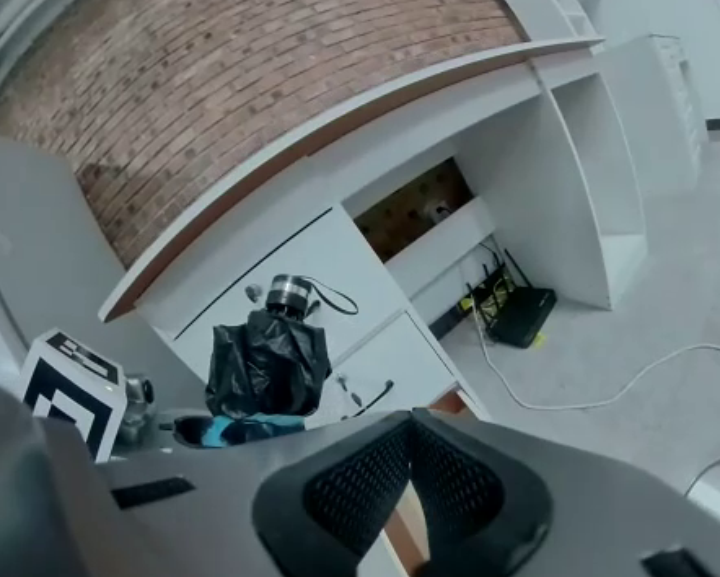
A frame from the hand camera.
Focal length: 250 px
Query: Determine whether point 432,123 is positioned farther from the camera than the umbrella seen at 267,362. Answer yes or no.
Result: Yes.
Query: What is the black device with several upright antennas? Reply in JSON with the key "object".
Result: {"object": "Wi-Fi router"}
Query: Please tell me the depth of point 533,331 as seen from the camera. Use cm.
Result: 63.6
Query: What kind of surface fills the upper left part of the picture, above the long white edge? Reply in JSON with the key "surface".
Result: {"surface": "brick wall"}
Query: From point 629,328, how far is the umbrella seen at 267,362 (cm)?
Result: 81.4
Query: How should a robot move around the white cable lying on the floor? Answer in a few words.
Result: Avoid snagging or pulling it.
